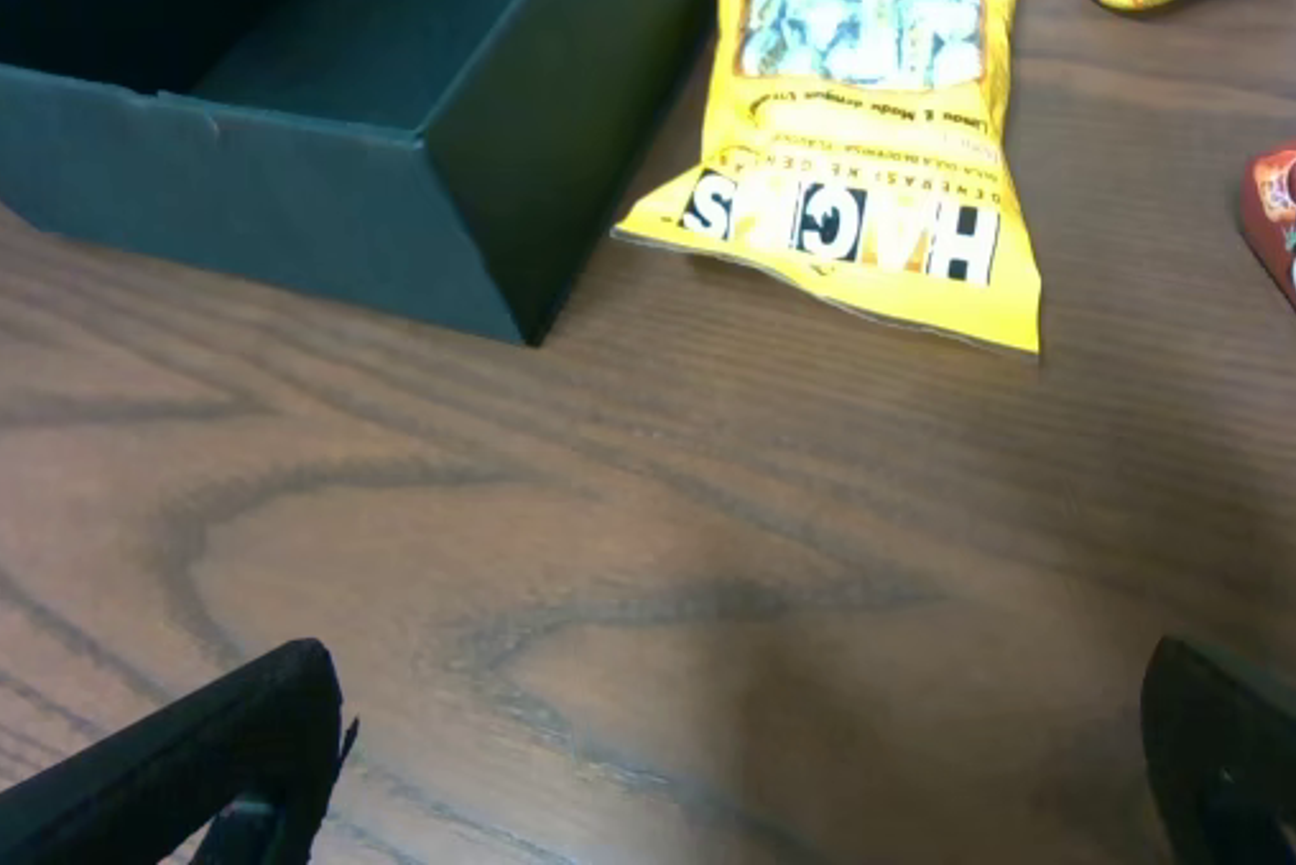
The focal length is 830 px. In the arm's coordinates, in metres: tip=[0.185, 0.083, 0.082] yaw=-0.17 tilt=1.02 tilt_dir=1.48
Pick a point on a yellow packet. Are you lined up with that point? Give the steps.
Yellow packet: pixel (845, 192)
Where the gripper would land if lowered straight down: (778, 813)
Offset right in the picture ≈ 0.024 m
Offset up in the picture ≈ 0.150 m
Picture right, in the arm's axes = (cos(yaw), sin(yaw)) = (cos(-0.17), sin(-0.17)) = (0.986, -0.169)
Picture up, in the arm's axes = (-sin(yaw), cos(yaw)) = (0.169, 0.986)
Move = offset right * picture right + offset up * picture up = 0.024 * (0.986, -0.169) + 0.150 * (0.169, 0.986) = (0.049, 0.144) m
Target = tip + move = (0.185, 0.083) + (0.049, 0.144) = (0.234, 0.227) m
Distance to move = sqrt(0.049^2 + 0.144^2) = 0.152 m
Lined up (within 0.02 m)? 0.152 >= 0.02, so no
